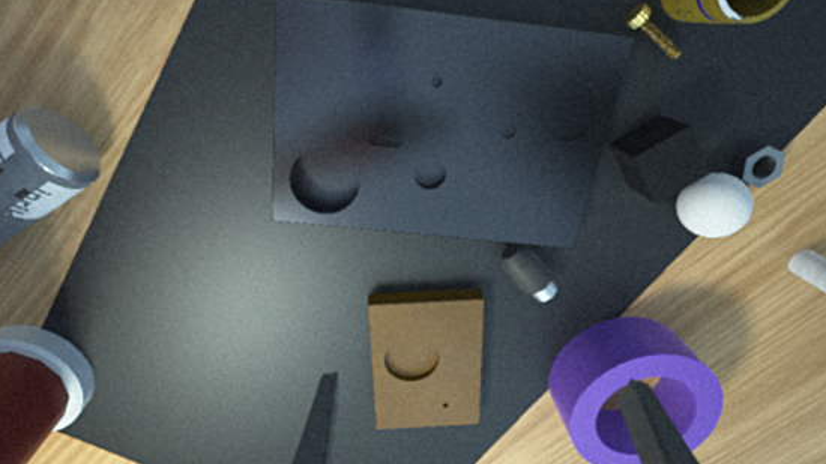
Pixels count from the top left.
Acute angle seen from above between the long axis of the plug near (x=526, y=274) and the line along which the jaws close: 47 deg
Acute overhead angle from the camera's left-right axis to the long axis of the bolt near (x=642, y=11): 38 deg
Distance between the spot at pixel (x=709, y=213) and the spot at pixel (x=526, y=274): 0.12 metres
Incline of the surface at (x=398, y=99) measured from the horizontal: 0 deg
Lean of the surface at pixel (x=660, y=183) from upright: 90 deg
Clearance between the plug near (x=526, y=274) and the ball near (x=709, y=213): 0.09 metres
